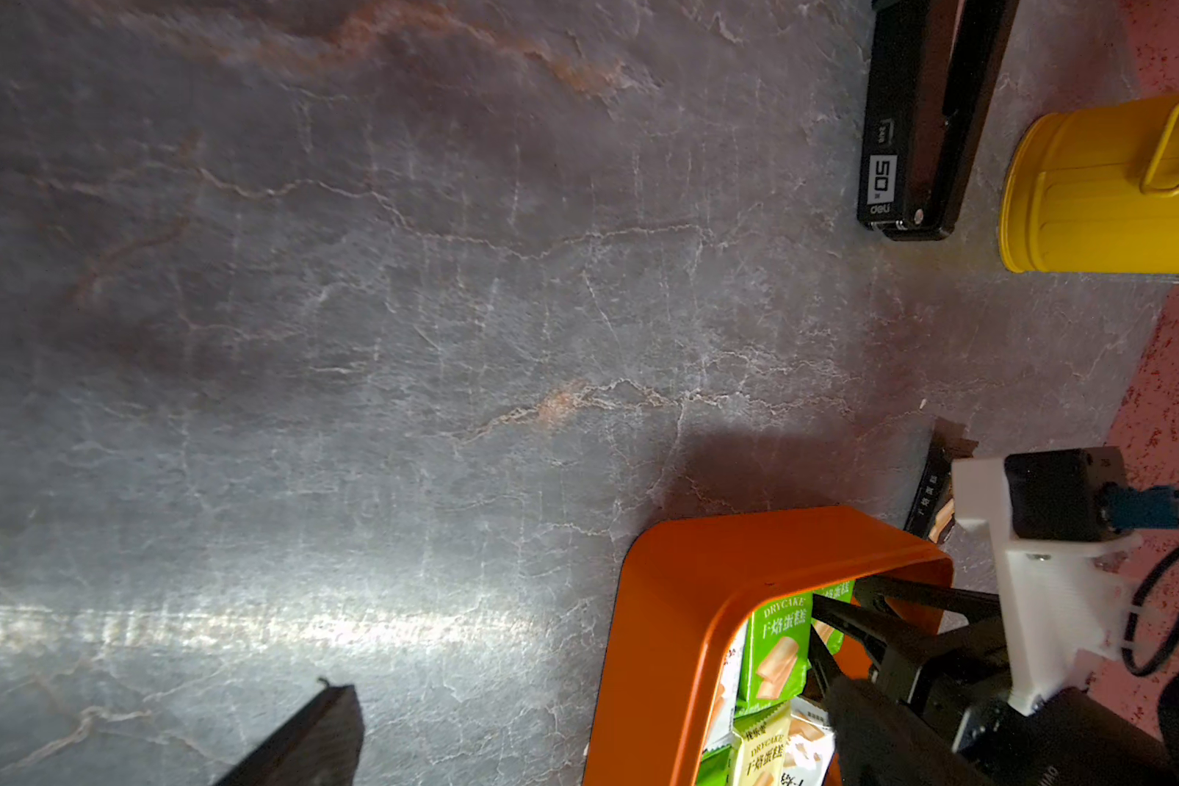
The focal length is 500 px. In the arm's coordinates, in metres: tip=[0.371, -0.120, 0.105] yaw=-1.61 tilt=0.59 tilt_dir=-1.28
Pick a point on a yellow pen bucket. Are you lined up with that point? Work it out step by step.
Yellow pen bucket: pixel (1153, 186)
Going straight down, the gripper lands at: (452, 514)
Error right in the image ≈ 0.347 m
Error up in the image ≈ 0.114 m
Image right, in the arm's axes = (cos(yaw), sin(yaw)) = (cos(-1.61), sin(-1.61)) = (-0.039, -0.999)
Image up, in the arm's axes = (-sin(yaw), cos(yaw)) = (0.999, -0.039)
Move = error right × image right + error up × image up = 0.347 × (-0.039, -0.999) + 0.114 × (0.999, -0.039) = (0.100, -0.351) m
Target = tip + move = (0.371, -0.120) + (0.100, -0.351) = (0.471, -0.471) m
Distance to move = √(0.100² + (-0.351)²) = 0.365 m
Lined up (within 0.02 m)? 0.365 ≥ 0.02, so no
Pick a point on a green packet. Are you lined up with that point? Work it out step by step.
Green packet: pixel (717, 768)
Going straight down, the gripper lands at: (452, 514)
Error right in the image ≈ 0.112 m
Error up in the image ≈ -0.147 m
Image right, in the arm's axes = (cos(yaw), sin(yaw)) = (cos(-1.61), sin(-1.61)) = (-0.039, -0.999)
Image up, in the arm's axes = (-sin(yaw), cos(yaw)) = (0.999, -0.039)
Move = error right × image right + error up × image up = 0.112 × (-0.039, -0.999) + (-0.147) × (0.999, -0.039) = (-0.151, -0.106) m
Target = tip + move = (0.371, -0.120) + (-0.151, -0.106) = (0.220, -0.226) m
Distance to move = √((-0.151)² + (-0.106)²) = 0.184 m
Lined up (within 0.02 m)? 0.184 ≥ 0.02, so no
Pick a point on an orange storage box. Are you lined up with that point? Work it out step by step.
Orange storage box: pixel (702, 568)
Going straight down, the gripper lands at: (452, 514)
Error right in the image ≈ 0.086 m
Error up in the image ≈ -0.031 m
Image right, in the arm's axes = (cos(yaw), sin(yaw)) = (cos(-1.61), sin(-1.61)) = (-0.039, -0.999)
Image up, in the arm's axes = (-sin(yaw), cos(yaw)) = (0.999, -0.039)
Move = error right × image right + error up × image up = 0.086 × (-0.039, -0.999) + (-0.031) × (0.999, -0.039) = (-0.034, -0.085) m
Target = tip + move = (0.371, -0.120) + (-0.034, -0.085) = (0.337, -0.205) m
Distance to move = √((-0.034)² + (-0.085)²) = 0.092 m
Lined up (within 0.02 m)? 0.092 ≥ 0.02, so no
